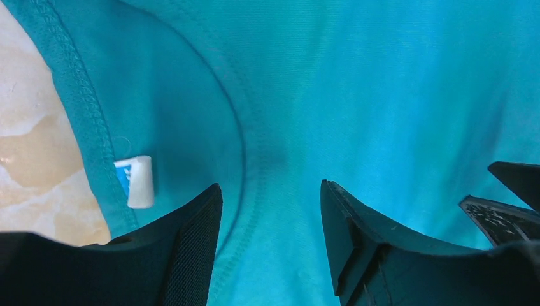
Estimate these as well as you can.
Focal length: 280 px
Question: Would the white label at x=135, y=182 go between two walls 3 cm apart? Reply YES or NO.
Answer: YES

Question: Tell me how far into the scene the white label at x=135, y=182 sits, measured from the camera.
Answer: I'd estimate 0.128 m.

